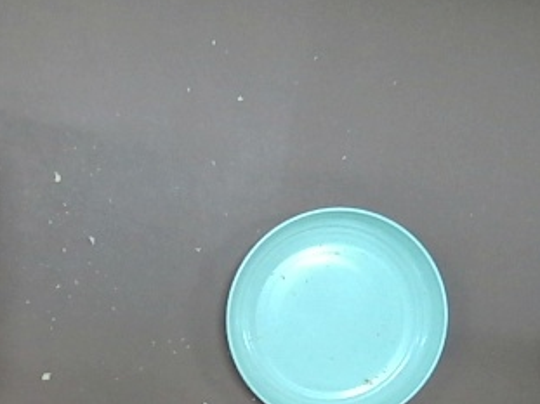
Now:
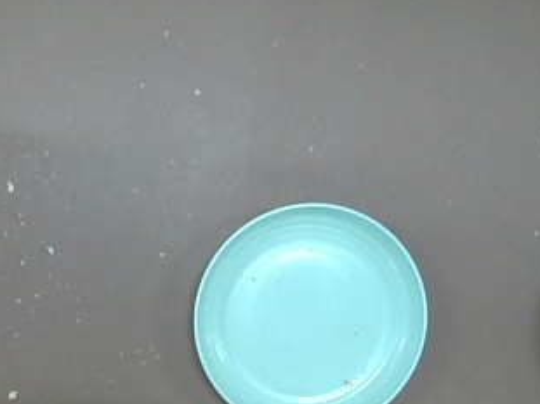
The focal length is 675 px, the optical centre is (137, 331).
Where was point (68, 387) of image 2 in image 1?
[100, 372]
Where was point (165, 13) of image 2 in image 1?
[214, 23]
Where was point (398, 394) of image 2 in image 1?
[415, 395]
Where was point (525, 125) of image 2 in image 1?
out of view
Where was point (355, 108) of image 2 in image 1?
[387, 122]
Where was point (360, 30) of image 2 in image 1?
[395, 49]
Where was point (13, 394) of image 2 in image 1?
[46, 376]
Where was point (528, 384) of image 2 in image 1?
[539, 391]
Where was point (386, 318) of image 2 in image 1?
[407, 321]
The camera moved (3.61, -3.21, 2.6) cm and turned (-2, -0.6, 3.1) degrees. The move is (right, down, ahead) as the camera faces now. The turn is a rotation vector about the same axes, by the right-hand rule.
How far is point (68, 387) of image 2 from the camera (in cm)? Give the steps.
Same point in image 1: (100, 372)
Lens distortion: small
Without the rotation = (100, 372) rotated by (2, 0.6, -3.1) degrees = (109, 350)
Parallax in x = 109 - 68 = 41 px
Pixels from centre = 109 - 137 = -28 px
Depth = (focal length × move right - pixels from centre × move ahead) / parallax = (675 × 3.61 - (-28) × 2.6) / 41 = (2436.75 - (-72.8)) / 41 = 2509.55 / 41 = 61.2 cm
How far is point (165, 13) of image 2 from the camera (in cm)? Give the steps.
Same point in image 1: (214, 23)
Lens distortion: small
Without the rotation = (214, 23) rotated by (2, 0.6, -3.1) degrees = (205, -10)
Parallax in x = 205 - 165 = 40 px
Pixels from centre = 205 - 137 = 68 px
Depth = (focal length × move right - pixels from centre × move ahead) / parallax = (675 × 3.61 - 68 × 2.6) / 40 = (2436.75 - 176.8) / 40 = 2259.95 / 40 = 56.5 cm
